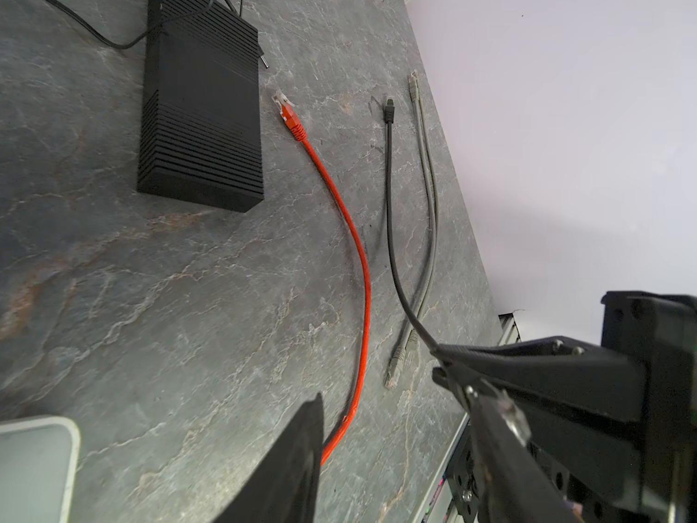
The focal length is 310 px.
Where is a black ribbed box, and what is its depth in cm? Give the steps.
Pixel: (201, 123)
Endpoints: (199, 203), (212, 6)
Apparent size = sqrt((212 - 199)^2 + (203 - 6)^2) = 197 px
Real size ≈ 13.5 cm
Depth = focal length * real size / apparent size = 310 * 13.5 / 197 = 21.2 cm
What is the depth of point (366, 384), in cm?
29.6
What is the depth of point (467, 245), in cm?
58.7
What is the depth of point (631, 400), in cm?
11.4
